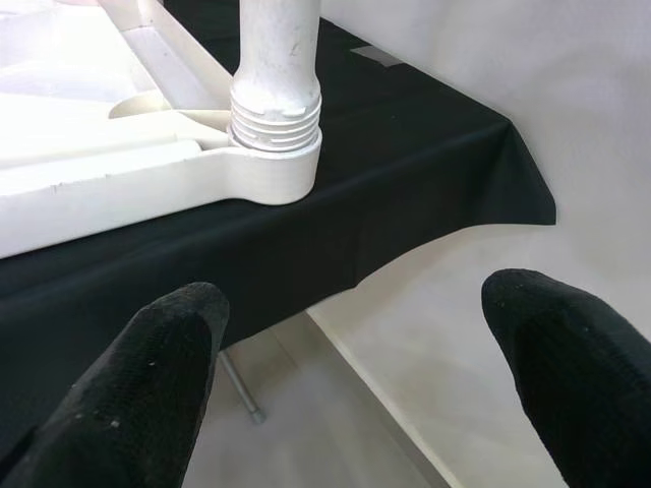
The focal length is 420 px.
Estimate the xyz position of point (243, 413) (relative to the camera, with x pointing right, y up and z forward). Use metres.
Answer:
(-0.180, -0.345, 0.845)

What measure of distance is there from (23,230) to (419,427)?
76.2 cm

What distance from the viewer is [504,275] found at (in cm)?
9.6

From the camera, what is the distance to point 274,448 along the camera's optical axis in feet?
2.683

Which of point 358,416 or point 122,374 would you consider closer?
point 122,374

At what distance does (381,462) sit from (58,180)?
2.665ft

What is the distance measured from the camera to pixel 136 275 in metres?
0.223

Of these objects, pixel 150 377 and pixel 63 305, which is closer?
pixel 150 377

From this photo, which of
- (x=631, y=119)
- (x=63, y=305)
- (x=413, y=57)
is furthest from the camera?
(x=413, y=57)

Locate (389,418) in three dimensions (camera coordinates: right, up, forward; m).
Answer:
(0.117, -0.353, 0.840)

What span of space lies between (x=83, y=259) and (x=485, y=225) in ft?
1.310

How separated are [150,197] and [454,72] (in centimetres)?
34.8

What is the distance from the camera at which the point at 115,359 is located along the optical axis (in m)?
0.065

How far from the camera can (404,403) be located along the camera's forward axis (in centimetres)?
80.3

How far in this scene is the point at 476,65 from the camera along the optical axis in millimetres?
415

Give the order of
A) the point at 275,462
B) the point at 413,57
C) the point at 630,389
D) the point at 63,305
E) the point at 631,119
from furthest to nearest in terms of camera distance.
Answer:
the point at 275,462 > the point at 413,57 > the point at 631,119 > the point at 63,305 > the point at 630,389

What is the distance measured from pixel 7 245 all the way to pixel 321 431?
0.754m

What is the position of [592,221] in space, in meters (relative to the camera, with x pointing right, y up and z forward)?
(0.240, 0.021, 0.380)

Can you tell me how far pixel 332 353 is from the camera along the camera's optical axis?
91.4 centimetres

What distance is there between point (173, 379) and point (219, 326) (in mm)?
25

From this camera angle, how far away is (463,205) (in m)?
0.409

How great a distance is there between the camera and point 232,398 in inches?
33.78

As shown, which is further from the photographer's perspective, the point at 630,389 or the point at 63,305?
the point at 63,305
